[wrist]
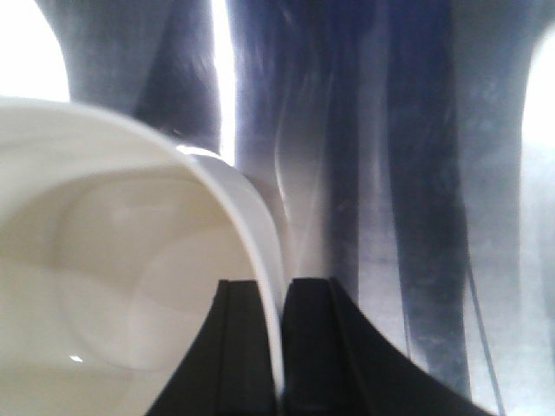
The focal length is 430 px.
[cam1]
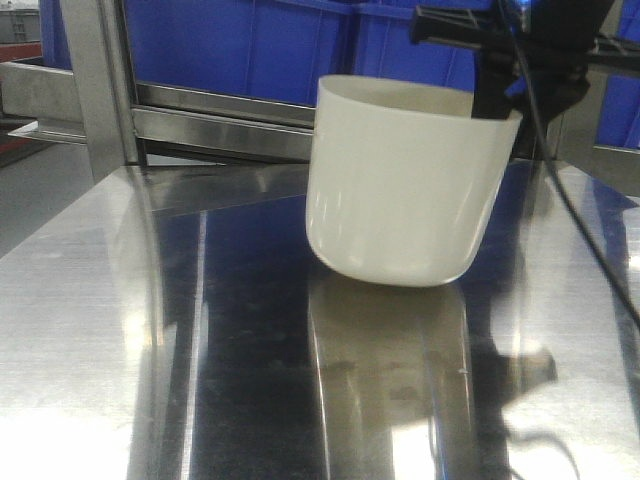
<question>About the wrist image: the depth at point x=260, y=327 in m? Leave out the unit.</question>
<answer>0.087</answer>
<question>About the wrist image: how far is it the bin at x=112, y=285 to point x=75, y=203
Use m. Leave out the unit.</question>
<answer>0.038</answer>
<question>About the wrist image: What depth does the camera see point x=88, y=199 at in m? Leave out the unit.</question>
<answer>0.167</answer>
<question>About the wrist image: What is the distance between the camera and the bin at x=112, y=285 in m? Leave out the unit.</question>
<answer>0.178</answer>
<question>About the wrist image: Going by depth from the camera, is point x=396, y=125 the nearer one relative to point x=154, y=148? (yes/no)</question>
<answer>No</answer>
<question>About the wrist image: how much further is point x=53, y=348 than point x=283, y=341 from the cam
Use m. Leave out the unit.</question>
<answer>0.090</answer>
